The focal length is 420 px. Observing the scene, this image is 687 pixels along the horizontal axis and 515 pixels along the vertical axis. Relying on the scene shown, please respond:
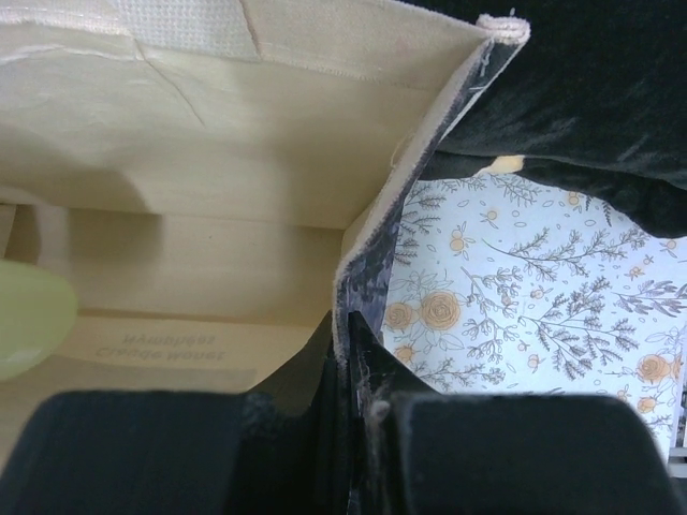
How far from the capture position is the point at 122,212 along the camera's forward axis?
31.7 cm

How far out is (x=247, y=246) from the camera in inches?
12.96

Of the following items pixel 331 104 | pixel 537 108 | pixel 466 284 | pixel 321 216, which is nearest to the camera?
pixel 331 104

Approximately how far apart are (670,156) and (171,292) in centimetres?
36.0

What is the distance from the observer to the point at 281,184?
9.46 inches

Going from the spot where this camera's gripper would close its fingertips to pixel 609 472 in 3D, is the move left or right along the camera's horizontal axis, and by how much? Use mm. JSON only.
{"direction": "right", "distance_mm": 19}

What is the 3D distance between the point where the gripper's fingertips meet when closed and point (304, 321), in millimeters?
193

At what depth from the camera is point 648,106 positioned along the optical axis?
0.22 meters

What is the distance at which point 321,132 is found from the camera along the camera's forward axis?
172mm

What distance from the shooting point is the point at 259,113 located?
159mm

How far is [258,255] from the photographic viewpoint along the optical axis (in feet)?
1.09

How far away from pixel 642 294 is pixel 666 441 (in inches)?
6.27

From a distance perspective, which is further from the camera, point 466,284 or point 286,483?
point 466,284

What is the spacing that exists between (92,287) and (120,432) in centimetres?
34.3

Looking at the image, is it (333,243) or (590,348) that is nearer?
(333,243)

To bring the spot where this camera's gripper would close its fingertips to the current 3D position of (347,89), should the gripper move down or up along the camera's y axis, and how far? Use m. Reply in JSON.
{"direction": "up", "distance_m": 0.075}

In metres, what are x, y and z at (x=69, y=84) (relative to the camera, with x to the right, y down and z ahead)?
(-0.099, -0.063, 0.147)

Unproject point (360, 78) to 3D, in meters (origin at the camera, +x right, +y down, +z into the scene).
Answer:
(0.004, -0.057, 0.130)

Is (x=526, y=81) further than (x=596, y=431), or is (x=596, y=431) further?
(x=526, y=81)

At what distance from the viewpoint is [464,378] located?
0.41 metres

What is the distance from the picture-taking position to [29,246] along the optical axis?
31.6 cm

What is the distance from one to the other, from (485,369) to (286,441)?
1.340 ft

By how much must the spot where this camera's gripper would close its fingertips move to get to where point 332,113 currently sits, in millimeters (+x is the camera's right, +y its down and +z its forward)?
(-5, -73, 5)

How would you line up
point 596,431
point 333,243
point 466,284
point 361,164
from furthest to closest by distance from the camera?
1. point 466,284
2. point 333,243
3. point 361,164
4. point 596,431

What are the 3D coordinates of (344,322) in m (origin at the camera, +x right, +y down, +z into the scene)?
(-0.001, 0.018, 0.125)

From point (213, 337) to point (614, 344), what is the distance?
378 millimetres

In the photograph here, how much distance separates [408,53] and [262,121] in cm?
7.2
